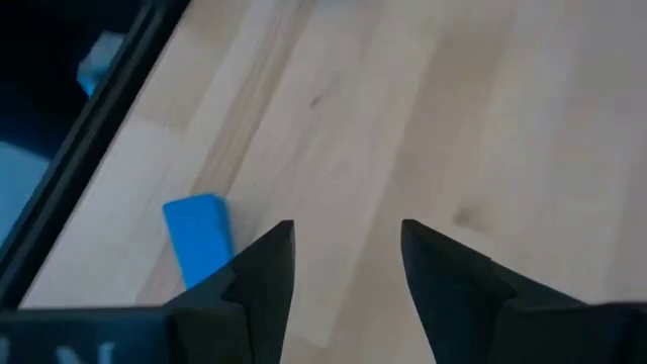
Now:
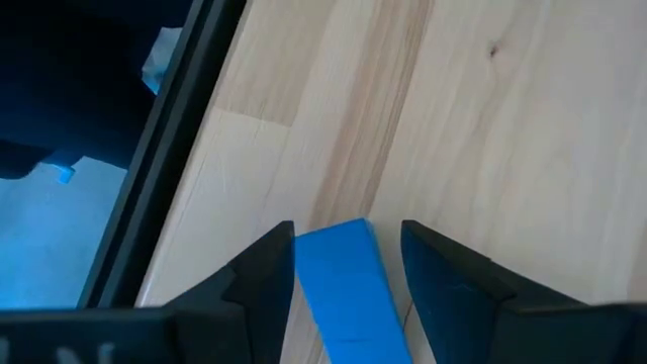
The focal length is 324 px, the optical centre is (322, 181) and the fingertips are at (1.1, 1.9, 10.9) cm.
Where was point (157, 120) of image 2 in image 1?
[83, 121]
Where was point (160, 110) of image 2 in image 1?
[88, 113]
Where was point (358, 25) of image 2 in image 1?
[237, 75]
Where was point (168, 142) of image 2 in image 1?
[92, 137]
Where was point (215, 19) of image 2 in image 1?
[145, 46]
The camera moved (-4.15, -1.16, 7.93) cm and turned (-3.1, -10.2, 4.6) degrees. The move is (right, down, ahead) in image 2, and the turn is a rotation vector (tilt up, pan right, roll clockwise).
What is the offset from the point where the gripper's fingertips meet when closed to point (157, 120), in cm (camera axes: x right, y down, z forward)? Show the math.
Same point in image 1: (83, 121)
Lens distortion: small
Corrected for the turn = (83, 121) rotated by (3.1, 10.2, -4.6) degrees = (157, 125)
Shift in y = 125 − 120 = 5 px, too small to triangulate
Depth by eye ≈ 15.5 cm
Right of the camera = (x − centre x) × depth ÷ focal length = (157 − 322) × 15.5 ÷ 324 = -7.9 cm
Down from the camera = (y − centre y) × depth ÷ focal length = (120 − 181) × 15.5 ÷ 324 = -2.9 cm
From the fingertips = (right, down, depth) − fingertips = (-7.9, -2.9, 15.5) − (1.1, 1.9, 10.9) = (-9.0, -4.8, 4.6) cm
Would closing now pinch that exact spot? no
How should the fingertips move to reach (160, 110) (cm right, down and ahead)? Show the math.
Same point in image 1: (88, 113)
Lens distortion: small
Corrected for the turn = (88, 113) rotated by (3.1, 10.2, -4.6) degrees = (160, 118)
Shift in y = 118 − 110 = 8 px, too small to triangulate
Depth by eye ≈ 15.6 cm
Right of the camera = (x − centre x) × depth ÷ focal length = (160 − 322) × 15.6 ÷ 324 = -7.8 cm
Down from the camera = (y − centre y) × depth ÷ focal length = (110 − 181) × 15.6 ÷ 324 = -3.4 cm
From the fingertips = (right, down, depth) − fingertips = (-7.8, -3.4, 15.6) − (1.1, 1.9, 10.9) = (-8.9, -5.3, 4.7) cm
Would closing now pinch that exact spot? no
